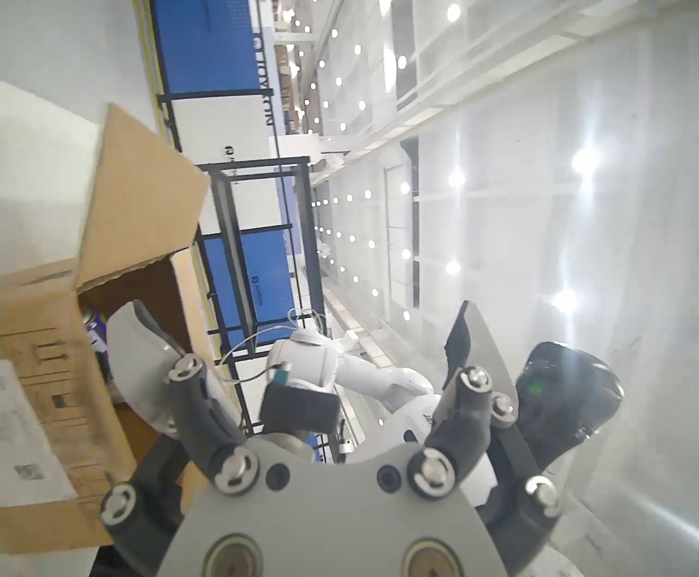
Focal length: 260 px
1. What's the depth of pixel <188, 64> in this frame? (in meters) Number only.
2.407
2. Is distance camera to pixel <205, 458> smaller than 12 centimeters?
yes
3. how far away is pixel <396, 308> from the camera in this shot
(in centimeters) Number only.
640.6
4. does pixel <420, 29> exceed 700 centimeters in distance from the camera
no
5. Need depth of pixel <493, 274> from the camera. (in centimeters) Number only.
447.8
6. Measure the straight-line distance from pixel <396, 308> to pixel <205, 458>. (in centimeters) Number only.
654.0
